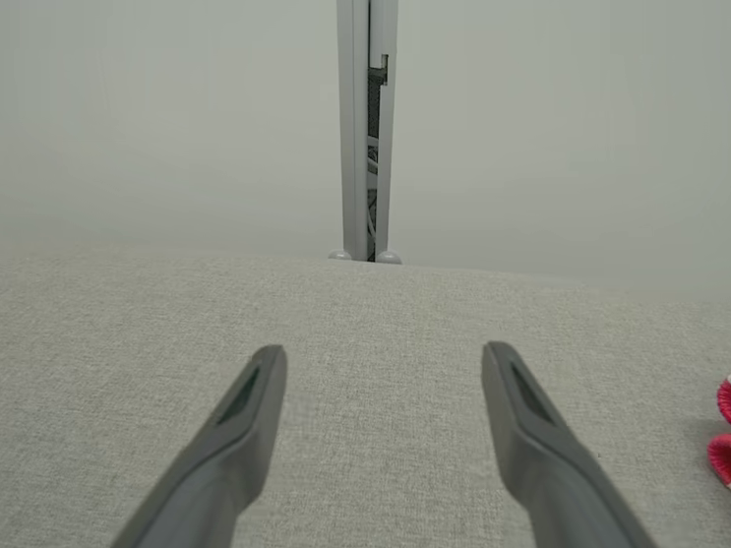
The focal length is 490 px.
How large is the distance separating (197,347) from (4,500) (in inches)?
4.75

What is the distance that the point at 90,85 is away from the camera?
65.8cm

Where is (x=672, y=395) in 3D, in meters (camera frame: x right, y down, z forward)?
(0.180, 0.071, 0.273)

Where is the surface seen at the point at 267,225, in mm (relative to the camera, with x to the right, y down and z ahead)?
(-145, -70, 726)

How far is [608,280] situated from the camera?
703 mm

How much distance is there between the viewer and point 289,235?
731 millimetres

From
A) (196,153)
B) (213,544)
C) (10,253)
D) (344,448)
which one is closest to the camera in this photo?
(213,544)

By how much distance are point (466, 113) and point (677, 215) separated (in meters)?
0.32

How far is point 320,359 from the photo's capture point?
0.941 feet

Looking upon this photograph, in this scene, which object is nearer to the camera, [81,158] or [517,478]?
[517,478]

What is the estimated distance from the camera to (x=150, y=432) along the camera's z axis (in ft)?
0.76

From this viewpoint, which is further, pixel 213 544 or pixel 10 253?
pixel 10 253

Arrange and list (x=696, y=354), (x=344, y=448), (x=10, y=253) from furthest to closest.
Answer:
(x=10, y=253)
(x=696, y=354)
(x=344, y=448)

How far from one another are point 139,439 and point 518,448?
0.21m

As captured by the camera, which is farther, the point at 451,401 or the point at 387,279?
the point at 387,279

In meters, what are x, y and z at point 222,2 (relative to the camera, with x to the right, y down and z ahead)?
(-0.168, -0.320, 0.600)

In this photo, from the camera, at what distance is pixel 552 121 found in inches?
24.31

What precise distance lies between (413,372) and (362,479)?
82 mm

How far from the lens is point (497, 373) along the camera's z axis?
9.4 centimetres

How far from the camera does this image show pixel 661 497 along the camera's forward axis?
0.21m

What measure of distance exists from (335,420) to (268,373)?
0.16 meters

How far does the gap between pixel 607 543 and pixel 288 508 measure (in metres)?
0.17

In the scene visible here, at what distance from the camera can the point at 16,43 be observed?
25.30 inches
